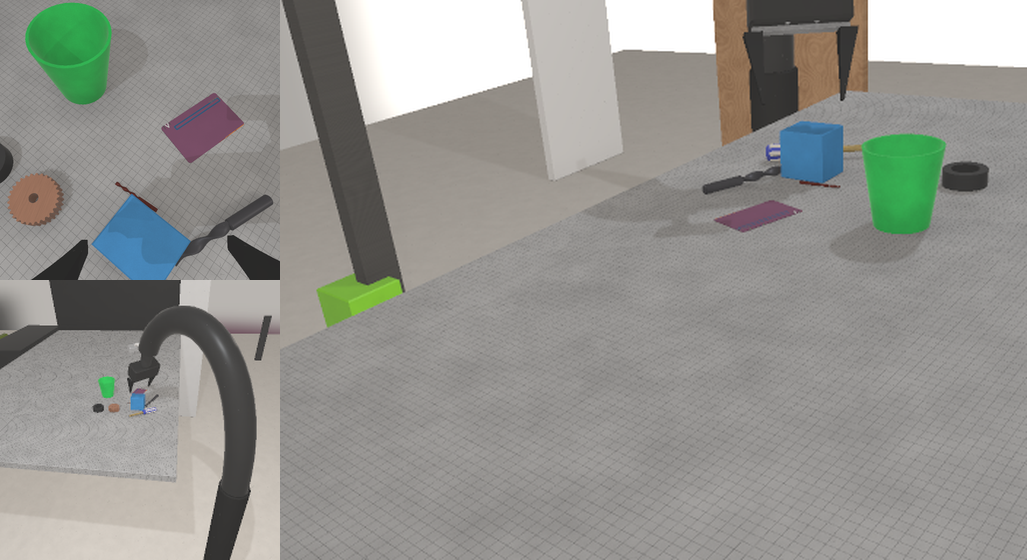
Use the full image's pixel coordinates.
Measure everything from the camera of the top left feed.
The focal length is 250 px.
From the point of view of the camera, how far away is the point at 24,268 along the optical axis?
0.779ft

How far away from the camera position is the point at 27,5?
1.200ft

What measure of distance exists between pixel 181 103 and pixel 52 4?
0.243 meters

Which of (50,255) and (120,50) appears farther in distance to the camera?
(120,50)

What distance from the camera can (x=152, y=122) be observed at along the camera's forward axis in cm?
30.0

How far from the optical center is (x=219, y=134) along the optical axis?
296 mm

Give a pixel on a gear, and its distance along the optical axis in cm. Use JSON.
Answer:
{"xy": [29, 196], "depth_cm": 24.4}

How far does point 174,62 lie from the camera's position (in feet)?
1.100

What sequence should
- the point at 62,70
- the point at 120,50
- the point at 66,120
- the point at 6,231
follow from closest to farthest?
the point at 62,70 < the point at 6,231 < the point at 66,120 < the point at 120,50

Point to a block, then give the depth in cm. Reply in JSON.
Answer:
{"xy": [141, 242], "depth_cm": 19.4}

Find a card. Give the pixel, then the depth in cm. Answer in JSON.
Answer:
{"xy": [202, 127], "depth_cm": 29.9}

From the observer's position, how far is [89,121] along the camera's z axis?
0.298 meters

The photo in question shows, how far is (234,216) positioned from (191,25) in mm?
263

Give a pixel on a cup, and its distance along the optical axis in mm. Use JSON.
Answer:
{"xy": [71, 46], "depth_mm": 294}

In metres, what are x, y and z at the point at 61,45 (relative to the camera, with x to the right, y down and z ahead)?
(-0.089, -0.108, 0.286)

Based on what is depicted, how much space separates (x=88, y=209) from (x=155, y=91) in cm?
16.1

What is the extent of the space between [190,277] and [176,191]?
0.270 ft

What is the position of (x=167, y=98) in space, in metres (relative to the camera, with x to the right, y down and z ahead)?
(0.034, -0.052, 0.314)

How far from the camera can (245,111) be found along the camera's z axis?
31.0 cm

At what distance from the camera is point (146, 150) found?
286 millimetres
